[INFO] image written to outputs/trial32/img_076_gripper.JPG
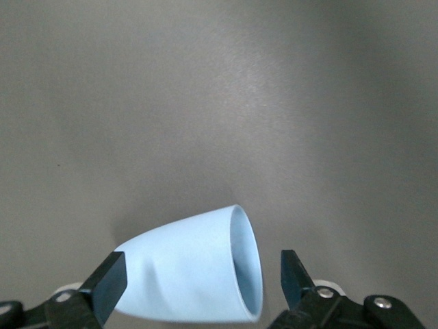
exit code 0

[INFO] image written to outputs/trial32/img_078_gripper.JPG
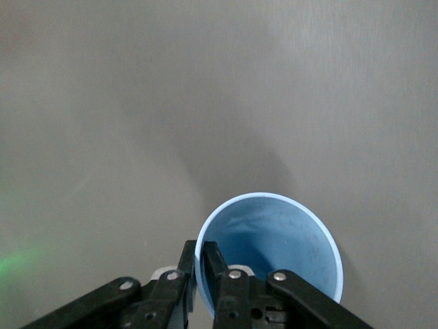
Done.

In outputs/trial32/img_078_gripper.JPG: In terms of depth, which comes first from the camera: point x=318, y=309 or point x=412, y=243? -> point x=318, y=309
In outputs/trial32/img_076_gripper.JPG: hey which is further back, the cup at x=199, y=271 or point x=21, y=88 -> point x=21, y=88
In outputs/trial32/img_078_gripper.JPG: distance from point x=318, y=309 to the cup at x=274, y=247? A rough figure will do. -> 100 millimeters
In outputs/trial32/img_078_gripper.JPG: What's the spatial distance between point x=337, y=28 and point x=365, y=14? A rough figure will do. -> 19 millimeters
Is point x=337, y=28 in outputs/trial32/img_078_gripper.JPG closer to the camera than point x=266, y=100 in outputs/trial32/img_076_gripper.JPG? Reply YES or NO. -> YES
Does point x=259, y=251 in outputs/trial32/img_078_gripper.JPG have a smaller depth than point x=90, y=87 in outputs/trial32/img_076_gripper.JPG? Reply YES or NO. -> YES
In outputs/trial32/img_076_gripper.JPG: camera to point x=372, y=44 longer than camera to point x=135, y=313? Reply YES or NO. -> YES
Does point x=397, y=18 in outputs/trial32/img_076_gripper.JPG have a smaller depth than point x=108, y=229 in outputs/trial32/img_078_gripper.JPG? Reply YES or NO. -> YES
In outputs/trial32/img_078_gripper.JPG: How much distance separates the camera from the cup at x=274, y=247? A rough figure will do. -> 193 millimeters
